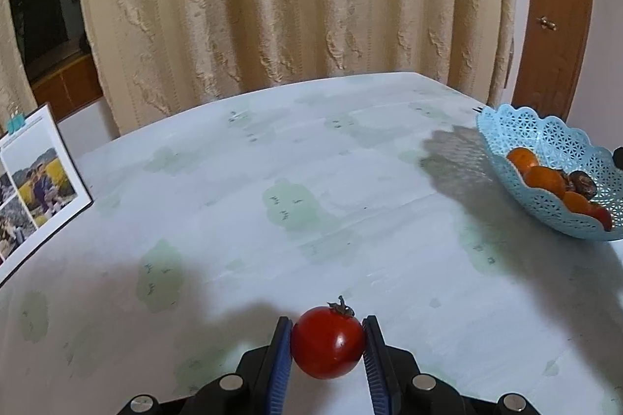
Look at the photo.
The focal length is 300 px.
Comparing the red tomato at (326, 341) with the light blue lattice basket, the object at greater depth is the light blue lattice basket.
The breadth of the red tomato at (326, 341) is about 0.029 m.
Measured point to point, the light blue lattice basket at (506, 128) and the red tomato at (326, 341) are 0.332 m apart.
